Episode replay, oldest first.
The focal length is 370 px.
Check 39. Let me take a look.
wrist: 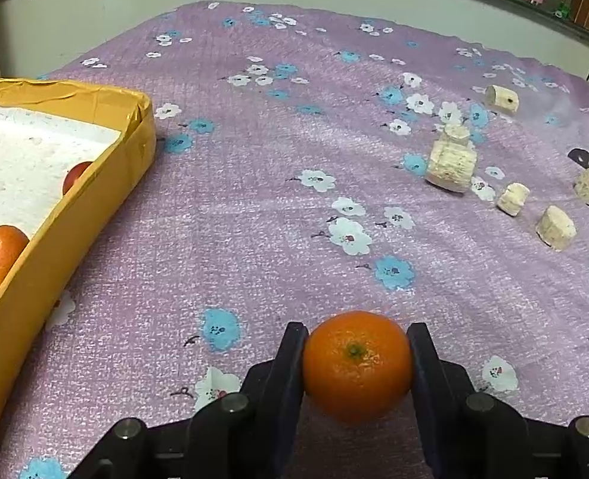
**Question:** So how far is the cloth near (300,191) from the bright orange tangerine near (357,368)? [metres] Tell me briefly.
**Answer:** Around 0.137 meters, point to point.

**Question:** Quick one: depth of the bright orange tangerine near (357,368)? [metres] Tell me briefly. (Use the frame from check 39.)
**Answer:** Roughly 0.095 meters from the viewpoint.

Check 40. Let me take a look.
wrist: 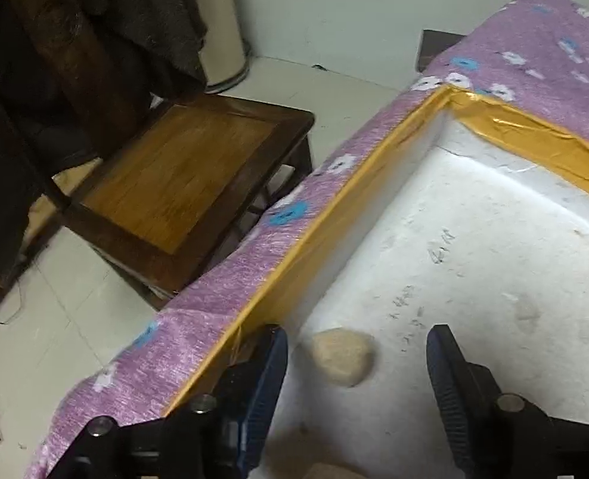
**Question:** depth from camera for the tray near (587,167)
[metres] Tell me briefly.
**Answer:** 0.142 meters or so.

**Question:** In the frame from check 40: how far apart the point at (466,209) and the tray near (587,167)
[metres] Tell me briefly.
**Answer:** Close to 0.073 meters.

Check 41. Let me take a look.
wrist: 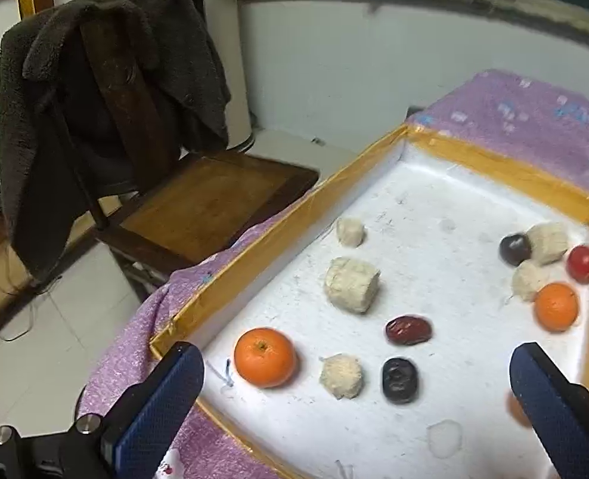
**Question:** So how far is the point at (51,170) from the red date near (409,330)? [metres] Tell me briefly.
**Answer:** Just about 0.746 meters.

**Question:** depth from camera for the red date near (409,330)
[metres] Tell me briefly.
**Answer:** Roughly 0.208 meters from the viewpoint.

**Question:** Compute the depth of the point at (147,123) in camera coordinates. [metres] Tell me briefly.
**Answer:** 0.820 meters.

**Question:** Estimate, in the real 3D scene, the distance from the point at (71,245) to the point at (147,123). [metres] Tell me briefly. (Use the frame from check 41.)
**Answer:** ~0.955 meters

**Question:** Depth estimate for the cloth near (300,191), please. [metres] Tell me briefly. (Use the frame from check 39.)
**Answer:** Maybe 0.217 meters.

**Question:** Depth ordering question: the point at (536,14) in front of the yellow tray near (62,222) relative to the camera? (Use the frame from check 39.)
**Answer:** No.

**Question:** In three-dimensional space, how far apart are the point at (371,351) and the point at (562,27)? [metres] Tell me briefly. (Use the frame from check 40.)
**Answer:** Best guess: 0.470 meters.

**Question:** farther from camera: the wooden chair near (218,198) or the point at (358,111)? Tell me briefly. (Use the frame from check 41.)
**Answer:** Farther: the point at (358,111)

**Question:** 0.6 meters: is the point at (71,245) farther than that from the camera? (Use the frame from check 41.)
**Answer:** Yes.

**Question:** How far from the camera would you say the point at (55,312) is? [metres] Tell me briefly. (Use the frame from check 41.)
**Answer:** Estimated at 1.270 meters.

